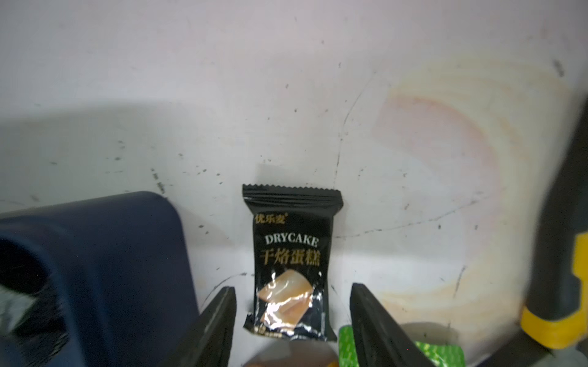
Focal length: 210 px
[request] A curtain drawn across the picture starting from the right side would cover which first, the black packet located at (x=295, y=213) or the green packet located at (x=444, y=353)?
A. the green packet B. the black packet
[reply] A
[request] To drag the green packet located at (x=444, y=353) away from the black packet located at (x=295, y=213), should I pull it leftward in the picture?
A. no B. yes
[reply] A
